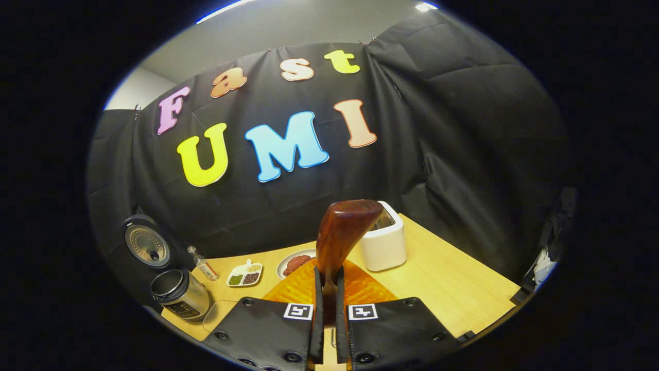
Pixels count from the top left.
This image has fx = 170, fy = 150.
**What's the distance to the spot at pixel <283, 275> from the camera position?
Options: 36 in | 18 in | 5 in | 9 in**
18 in

**The spot at pixel <298, 135> farther than the spot at pixel <252, 270> by?
Options: 9 in | 5 in | 7 in | 3 in**
9 in

**how far is it the small bottle at pixel <205, 266> to the spot at pixel <471, 187>
Options: 176 in | 94 in | 50 in**
50 in

**Would you say the chopstick holder at pixel <386, 247> is behind the spot at pixel <198, 228>, depth-wise, from the camera's view?
Options: No | Yes**
No

**Check whether the distance from the camera to the spot at pixel <471, 187> is below 10 in.
Options: Yes | No**
No

**How far away from the viewer does the small bottle at pixel <205, 266> sit?
Options: 10 in | 17 in | 6 in | 3 in**
17 in

